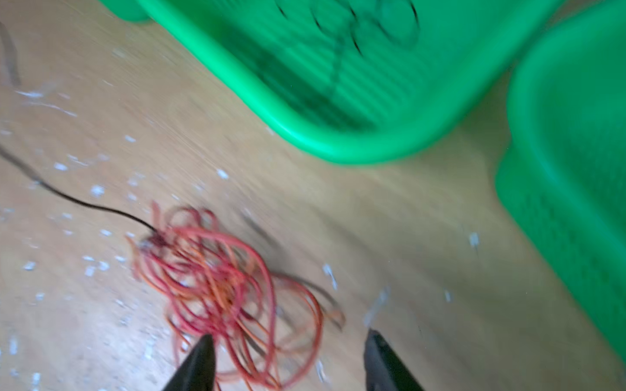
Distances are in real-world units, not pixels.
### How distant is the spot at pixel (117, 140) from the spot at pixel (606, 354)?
41 centimetres

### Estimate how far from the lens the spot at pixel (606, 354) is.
21 centimetres

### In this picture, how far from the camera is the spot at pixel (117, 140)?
26 centimetres

